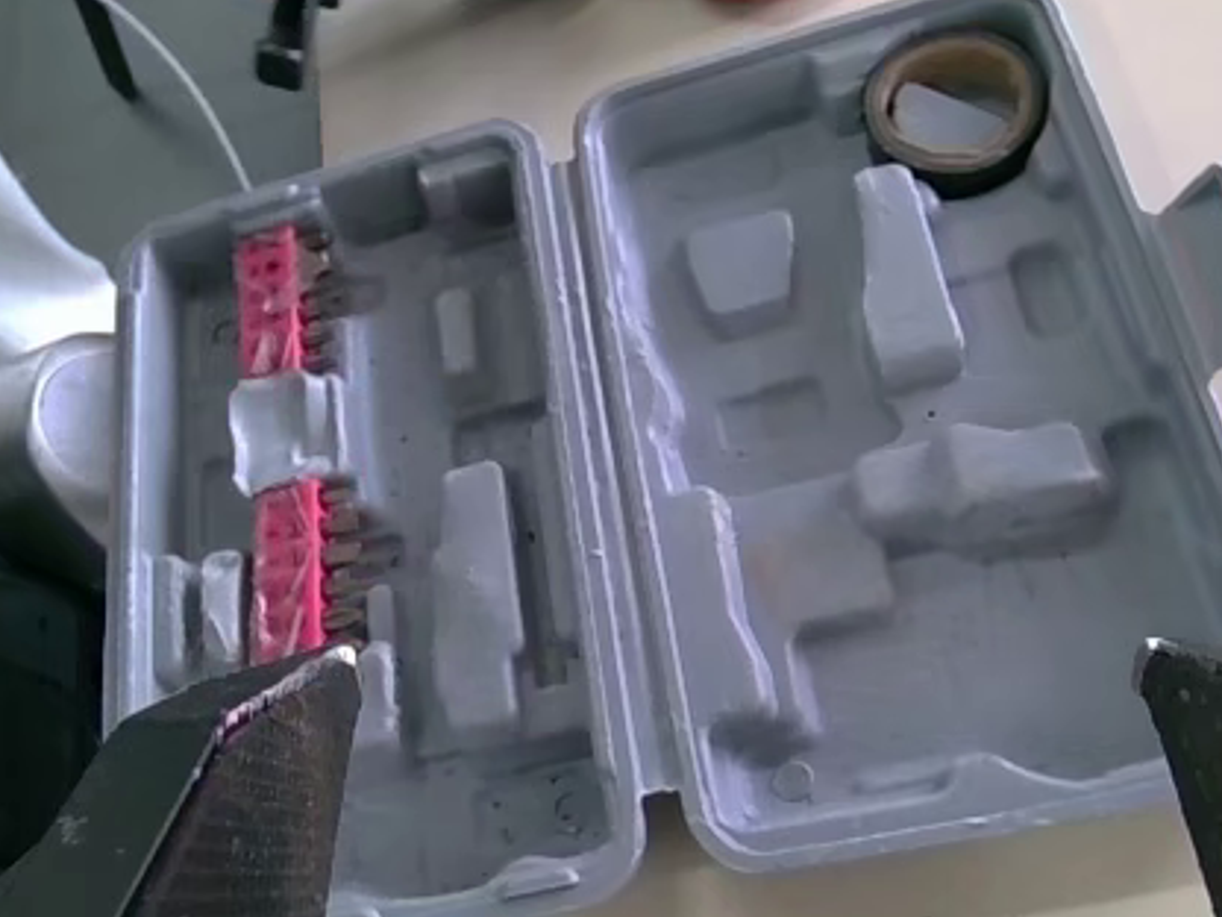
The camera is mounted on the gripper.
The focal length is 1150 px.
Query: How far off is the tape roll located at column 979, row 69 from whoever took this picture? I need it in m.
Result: about 0.279 metres
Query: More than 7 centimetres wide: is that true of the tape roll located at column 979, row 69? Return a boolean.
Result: false
